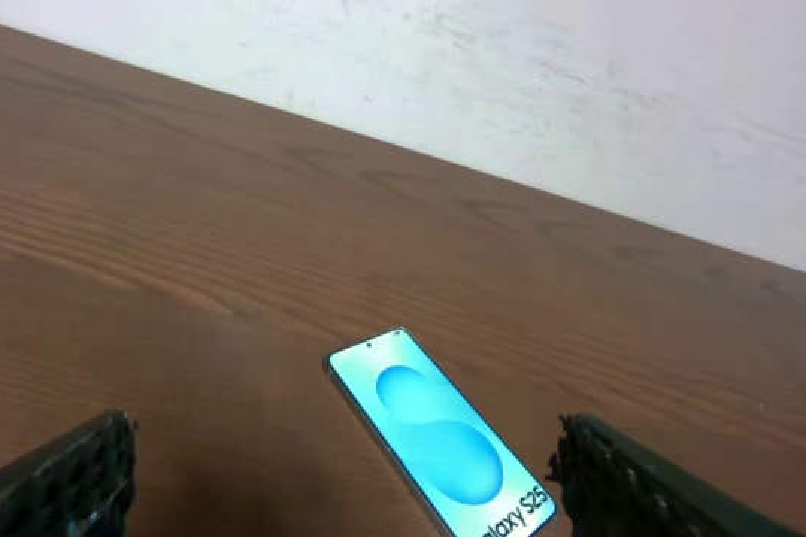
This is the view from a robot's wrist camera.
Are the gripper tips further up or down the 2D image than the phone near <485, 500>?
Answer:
up
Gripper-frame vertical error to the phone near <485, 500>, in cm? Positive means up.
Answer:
-15.3
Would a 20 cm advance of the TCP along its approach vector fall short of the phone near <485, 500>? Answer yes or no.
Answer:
no
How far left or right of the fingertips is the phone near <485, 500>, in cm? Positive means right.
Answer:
7.6
